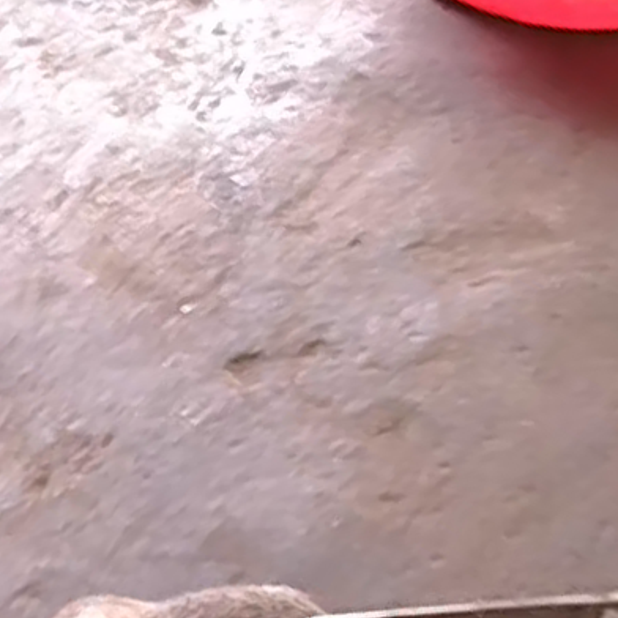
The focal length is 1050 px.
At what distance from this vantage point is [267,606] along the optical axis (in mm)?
272

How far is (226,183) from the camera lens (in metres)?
1.097

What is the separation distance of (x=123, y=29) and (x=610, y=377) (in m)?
0.747

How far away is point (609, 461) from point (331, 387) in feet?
0.802

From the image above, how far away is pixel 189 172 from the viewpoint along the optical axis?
1.117 meters

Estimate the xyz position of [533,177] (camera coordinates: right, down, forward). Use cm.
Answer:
(23.6, -13.8, 108.5)

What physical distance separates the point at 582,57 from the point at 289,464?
647 millimetres

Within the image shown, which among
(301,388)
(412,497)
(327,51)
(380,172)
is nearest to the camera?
(412,497)

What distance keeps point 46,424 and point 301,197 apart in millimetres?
343

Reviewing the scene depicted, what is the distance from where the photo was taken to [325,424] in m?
0.907

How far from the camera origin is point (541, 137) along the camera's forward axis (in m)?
1.127

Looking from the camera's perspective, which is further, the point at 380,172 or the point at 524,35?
the point at 524,35

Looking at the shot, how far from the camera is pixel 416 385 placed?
92.9cm

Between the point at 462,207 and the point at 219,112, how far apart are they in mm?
308

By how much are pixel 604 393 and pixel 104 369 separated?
0.438 m

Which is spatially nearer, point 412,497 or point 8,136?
point 412,497

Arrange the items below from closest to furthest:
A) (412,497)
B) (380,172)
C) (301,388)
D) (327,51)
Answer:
(412,497), (301,388), (380,172), (327,51)

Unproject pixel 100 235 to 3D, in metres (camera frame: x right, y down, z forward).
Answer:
(-0.209, -0.074, 1.066)

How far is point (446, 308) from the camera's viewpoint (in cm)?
98.0

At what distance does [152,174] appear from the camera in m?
1.118

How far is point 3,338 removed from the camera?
0.976m

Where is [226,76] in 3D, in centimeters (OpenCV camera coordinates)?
(-9.8, -27.3, 122.6)

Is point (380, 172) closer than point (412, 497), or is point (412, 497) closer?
point (412, 497)
